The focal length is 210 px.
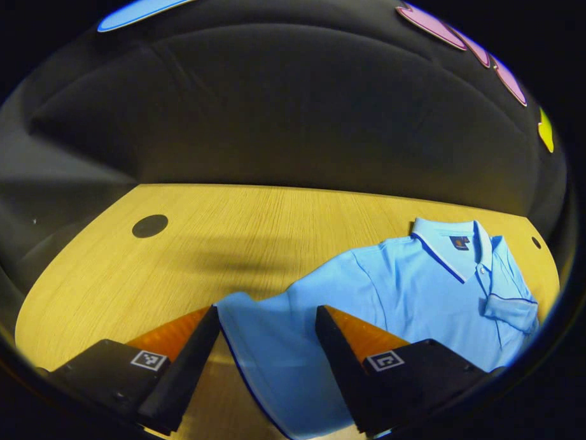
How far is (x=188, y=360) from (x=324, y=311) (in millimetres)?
94

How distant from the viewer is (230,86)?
166 millimetres

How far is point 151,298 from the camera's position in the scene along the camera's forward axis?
122 millimetres

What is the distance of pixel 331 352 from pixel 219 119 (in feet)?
0.881

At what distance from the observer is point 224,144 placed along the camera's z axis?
0.235 metres

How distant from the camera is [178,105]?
0.177 metres

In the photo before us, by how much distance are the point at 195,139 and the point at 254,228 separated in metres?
0.155

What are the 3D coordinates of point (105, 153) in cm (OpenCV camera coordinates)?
(-29.8, -12.7, 21.0)

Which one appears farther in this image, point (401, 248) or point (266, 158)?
point (266, 158)

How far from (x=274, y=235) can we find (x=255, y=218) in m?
0.036

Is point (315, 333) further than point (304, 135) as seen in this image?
No

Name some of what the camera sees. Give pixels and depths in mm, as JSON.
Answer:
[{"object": "wooden table", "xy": [219, 244], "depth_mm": 183}, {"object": "light blue polo shirt", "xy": [403, 289], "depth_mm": 157}, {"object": "tabletop", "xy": [149, 225], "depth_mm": 199}]

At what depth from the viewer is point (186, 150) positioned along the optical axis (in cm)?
23.9

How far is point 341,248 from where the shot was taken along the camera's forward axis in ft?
0.628

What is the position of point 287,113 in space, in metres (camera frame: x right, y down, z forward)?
(-0.003, -0.132, 0.199)

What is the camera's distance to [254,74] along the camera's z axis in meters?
0.156

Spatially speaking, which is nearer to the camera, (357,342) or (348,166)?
(357,342)

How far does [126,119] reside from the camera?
0.569 ft
